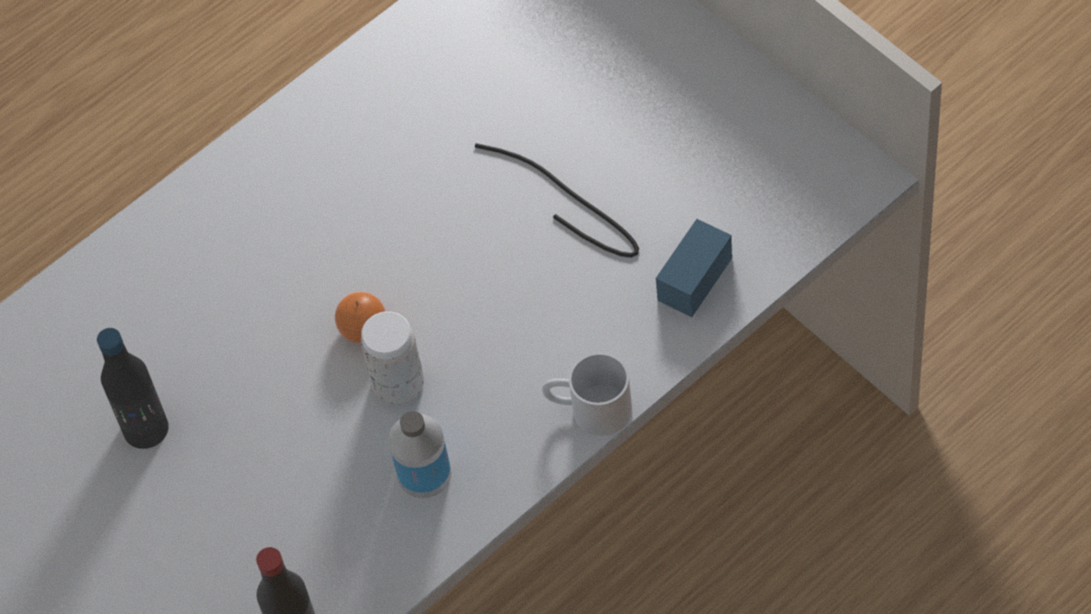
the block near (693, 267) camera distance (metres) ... 3.67
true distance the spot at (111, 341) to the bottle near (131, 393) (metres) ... 0.09
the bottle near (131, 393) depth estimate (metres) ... 3.54
